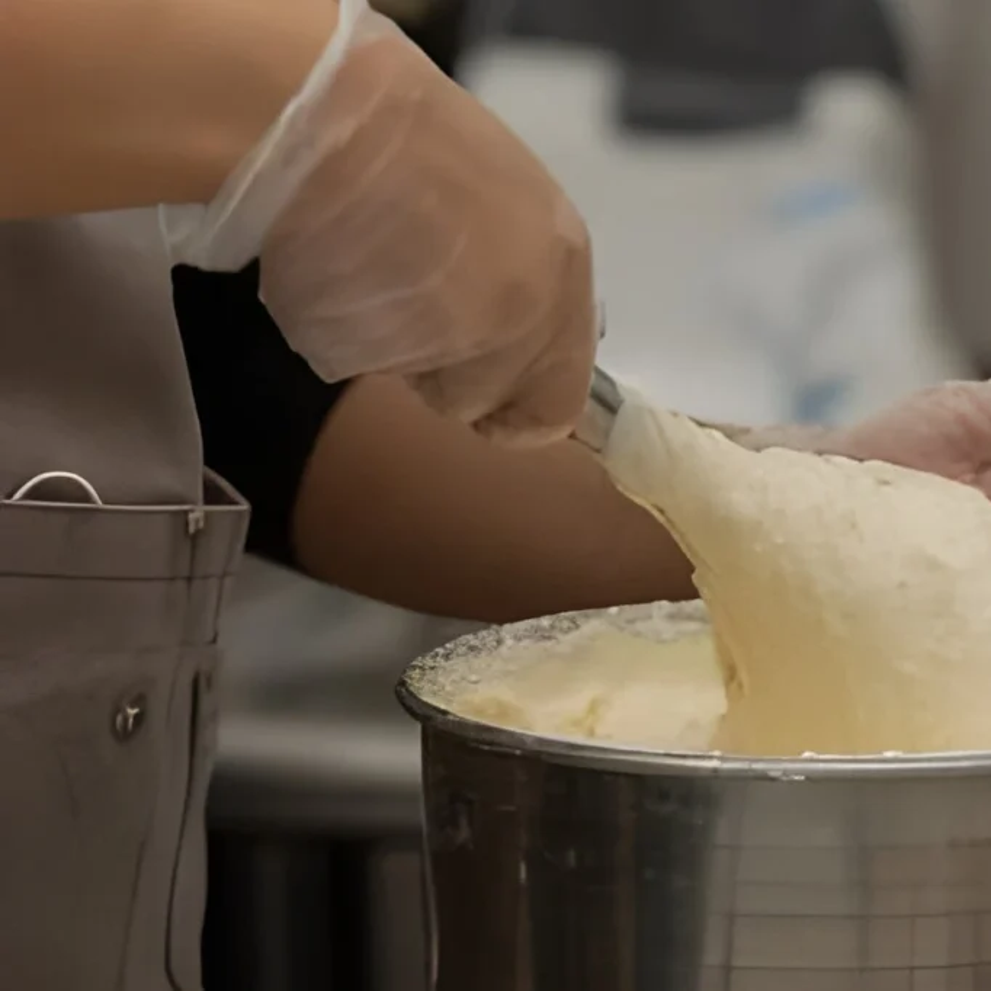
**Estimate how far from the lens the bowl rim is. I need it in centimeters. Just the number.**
73.9

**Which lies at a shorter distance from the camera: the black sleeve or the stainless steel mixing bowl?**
stainless steel mixing bowl

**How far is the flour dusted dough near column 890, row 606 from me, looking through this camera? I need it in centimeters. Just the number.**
84.4

